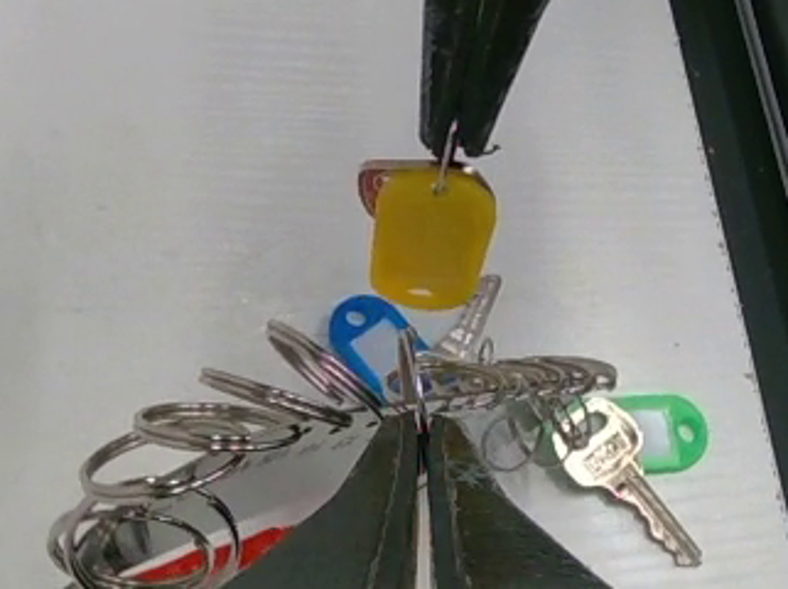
Prompt: With pixel rows counted downward from the top edge, which has the larger row number, the green key at pixel <637, 442> or the blue key at pixel <349, 337>?
a: the blue key b: the green key
Response: b

Prompt: To move the green key at pixel <637, 442> onto the spot of the yellow key at pixel <430, 236> by the shortest path, which way does it go in the image, left or right?
a: right b: left
Response: b

Prompt: Suppose the lens is sharp at the distance of the yellow key at pixel <430, 236>. Is the blue key at pixel <349, 337> blurry from being behind the focus or in front of the focus?
a: in front of the focus b: behind the focus
Response: b

Prompt: A robot reported the yellow key at pixel <430, 236> as the less distant object compared with the blue key at pixel <349, 337>. Was that report accurate?
a: yes b: no
Response: a

Prompt: Which of the yellow key at pixel <430, 236> or the green key at pixel <637, 442> survives longer if the picture is cropped upward from its bottom?
a: the yellow key b: the green key
Response: a

